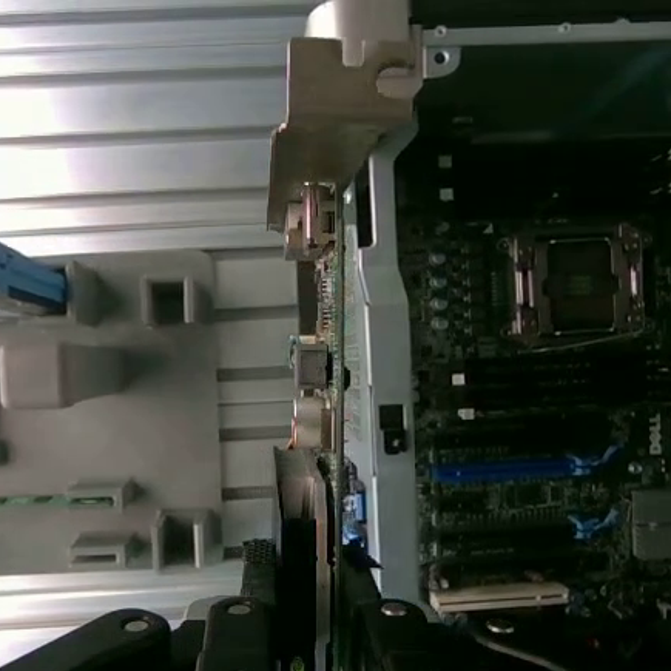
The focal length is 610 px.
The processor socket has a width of 86 mm.
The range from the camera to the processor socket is 390 mm.
